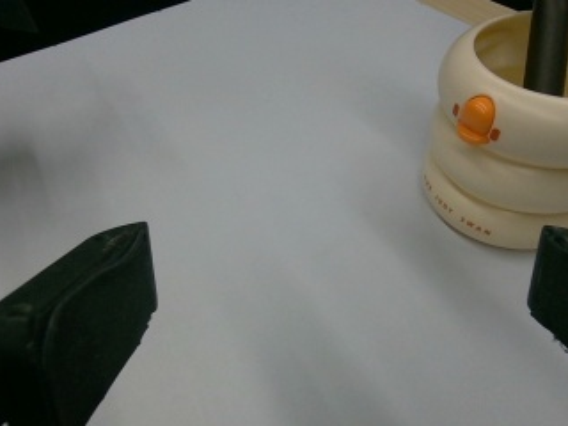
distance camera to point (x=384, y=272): 22 cm
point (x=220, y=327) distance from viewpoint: 21 cm
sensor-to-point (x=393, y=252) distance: 23 cm
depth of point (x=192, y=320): 22 cm
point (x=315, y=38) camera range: 40 cm
